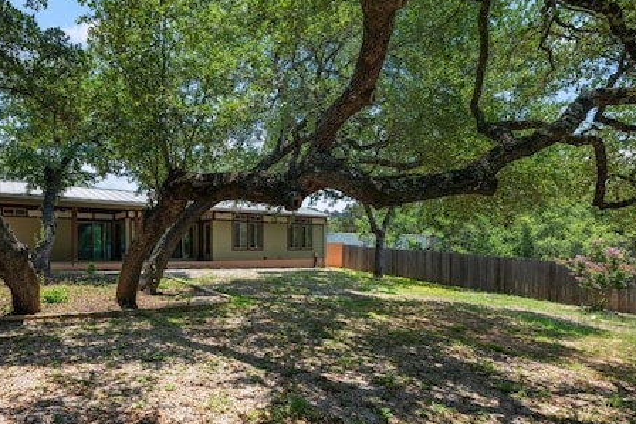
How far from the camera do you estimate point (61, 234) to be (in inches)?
658

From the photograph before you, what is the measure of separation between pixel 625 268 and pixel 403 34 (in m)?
8.33

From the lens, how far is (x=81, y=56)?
23.3ft

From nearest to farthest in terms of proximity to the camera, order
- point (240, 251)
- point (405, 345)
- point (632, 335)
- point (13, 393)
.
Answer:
point (13, 393) → point (405, 345) → point (632, 335) → point (240, 251)

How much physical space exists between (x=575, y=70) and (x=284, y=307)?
6480 mm

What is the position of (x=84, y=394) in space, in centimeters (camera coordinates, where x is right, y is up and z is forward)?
(-202, -158, 350)

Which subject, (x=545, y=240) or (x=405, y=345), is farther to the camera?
(x=545, y=240)

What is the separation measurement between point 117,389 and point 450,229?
70.8 feet

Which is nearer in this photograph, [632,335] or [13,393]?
[13,393]

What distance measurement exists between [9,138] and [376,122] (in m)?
10.00

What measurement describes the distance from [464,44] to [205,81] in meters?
5.08

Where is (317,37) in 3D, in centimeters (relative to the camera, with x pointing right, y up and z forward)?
(-6, 365, 952)

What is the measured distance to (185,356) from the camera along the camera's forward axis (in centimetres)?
486

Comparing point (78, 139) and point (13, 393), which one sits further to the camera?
point (78, 139)

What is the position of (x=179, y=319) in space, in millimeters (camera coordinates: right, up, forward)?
(-2313, -1797, 6997)

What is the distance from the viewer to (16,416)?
2.99m

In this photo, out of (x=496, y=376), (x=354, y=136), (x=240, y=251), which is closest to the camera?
(x=496, y=376)

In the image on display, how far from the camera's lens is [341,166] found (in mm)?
5445

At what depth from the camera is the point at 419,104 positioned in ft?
30.9

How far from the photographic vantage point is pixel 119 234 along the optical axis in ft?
59.7

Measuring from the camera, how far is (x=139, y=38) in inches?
279

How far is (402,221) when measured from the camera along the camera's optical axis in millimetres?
30904

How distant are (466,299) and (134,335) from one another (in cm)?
981
